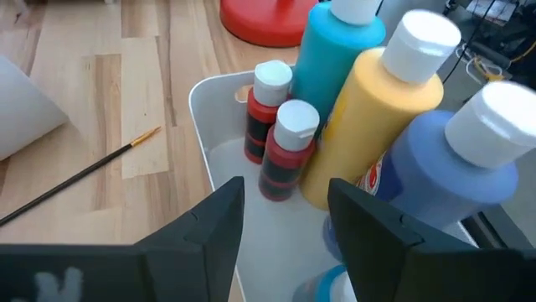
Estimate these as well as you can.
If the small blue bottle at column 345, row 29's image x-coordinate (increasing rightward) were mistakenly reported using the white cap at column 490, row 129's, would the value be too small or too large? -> too large
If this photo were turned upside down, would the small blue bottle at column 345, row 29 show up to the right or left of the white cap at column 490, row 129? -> right
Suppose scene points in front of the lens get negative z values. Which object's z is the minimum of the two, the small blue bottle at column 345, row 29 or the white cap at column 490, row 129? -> the small blue bottle
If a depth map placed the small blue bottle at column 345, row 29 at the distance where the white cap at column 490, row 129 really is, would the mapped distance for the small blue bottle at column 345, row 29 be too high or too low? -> too low
